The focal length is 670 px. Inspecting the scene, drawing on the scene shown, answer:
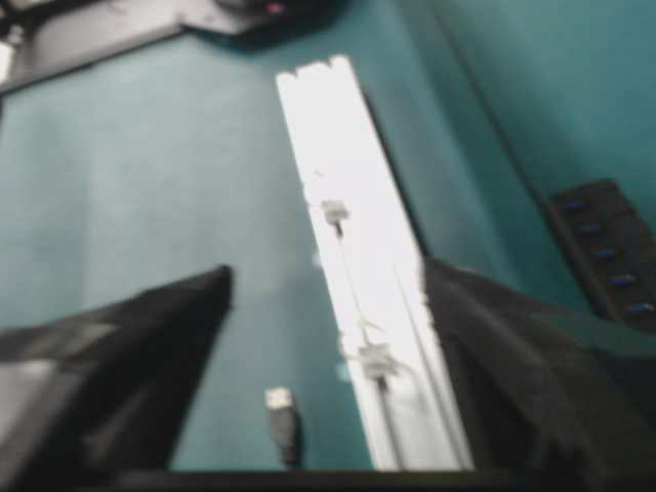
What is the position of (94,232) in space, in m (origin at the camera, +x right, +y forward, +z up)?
(-0.190, 0.552, 0.020)

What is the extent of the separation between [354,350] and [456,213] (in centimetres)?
14.0

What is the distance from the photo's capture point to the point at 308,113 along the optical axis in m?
0.535

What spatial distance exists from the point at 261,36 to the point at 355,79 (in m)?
0.134

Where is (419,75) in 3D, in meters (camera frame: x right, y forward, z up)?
(0.081, 0.565, 0.153)

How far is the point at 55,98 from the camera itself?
0.690 metres

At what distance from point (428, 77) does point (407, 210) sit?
14.4 cm

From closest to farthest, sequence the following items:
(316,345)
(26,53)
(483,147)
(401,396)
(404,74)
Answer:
(401,396) < (316,345) < (483,147) < (404,74) < (26,53)

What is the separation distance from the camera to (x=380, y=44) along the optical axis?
0.604 metres

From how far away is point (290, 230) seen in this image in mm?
499

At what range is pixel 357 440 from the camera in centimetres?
38.6

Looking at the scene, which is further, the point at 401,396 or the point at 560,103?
the point at 560,103

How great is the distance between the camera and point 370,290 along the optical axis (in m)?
0.419

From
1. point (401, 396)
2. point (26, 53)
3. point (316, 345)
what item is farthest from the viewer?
point (26, 53)

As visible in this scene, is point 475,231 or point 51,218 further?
point 51,218

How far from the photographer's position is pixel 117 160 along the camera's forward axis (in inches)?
23.67

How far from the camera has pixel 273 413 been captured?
40.7 centimetres

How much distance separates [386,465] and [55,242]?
353 mm

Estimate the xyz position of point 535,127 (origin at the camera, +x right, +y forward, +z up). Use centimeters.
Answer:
(15.7, 49.6, 9.6)

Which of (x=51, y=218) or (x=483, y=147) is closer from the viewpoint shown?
(x=483, y=147)

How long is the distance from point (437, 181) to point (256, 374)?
19.2 centimetres

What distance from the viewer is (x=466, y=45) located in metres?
0.572

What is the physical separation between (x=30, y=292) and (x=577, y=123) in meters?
0.439
